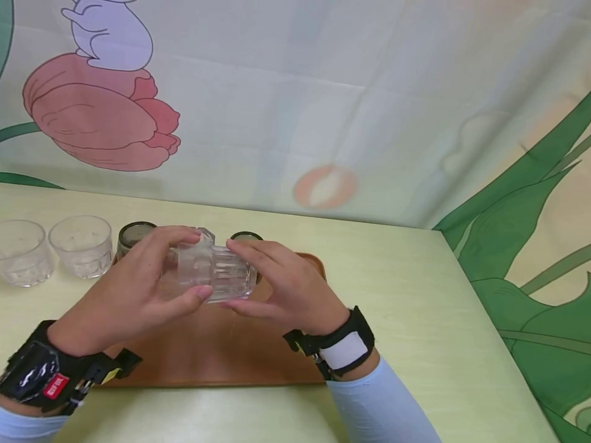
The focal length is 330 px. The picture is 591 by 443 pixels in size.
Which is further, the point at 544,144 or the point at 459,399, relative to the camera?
the point at 544,144

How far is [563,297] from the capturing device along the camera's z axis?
20.83 inches

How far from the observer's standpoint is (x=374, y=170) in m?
0.70

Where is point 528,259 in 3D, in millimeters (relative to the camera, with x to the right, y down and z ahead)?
(416, 76, 602)

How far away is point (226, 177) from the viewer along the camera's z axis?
652 mm

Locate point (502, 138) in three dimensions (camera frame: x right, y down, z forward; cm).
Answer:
(39.8, -17.9, 64.7)

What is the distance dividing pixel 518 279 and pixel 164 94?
0.71 metres

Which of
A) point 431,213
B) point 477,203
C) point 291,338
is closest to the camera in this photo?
point 291,338

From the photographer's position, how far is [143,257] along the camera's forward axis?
0.31 meters

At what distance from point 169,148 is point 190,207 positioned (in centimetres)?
16.7

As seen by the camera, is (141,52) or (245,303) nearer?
(245,303)

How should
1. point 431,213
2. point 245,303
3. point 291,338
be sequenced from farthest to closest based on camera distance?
point 431,213
point 291,338
point 245,303

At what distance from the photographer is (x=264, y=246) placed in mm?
374

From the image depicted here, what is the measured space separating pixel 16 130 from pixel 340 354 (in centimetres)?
64.8

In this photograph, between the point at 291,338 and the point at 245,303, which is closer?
the point at 245,303

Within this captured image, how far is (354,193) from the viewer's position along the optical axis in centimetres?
75.5

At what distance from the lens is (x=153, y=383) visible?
441 millimetres

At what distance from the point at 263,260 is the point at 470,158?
0.57 meters

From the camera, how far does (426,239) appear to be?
0.84 metres

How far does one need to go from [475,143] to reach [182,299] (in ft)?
2.12

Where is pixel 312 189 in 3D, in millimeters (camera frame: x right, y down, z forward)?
(36, -78, 724)

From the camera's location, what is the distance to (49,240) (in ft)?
1.58

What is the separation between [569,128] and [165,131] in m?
0.67
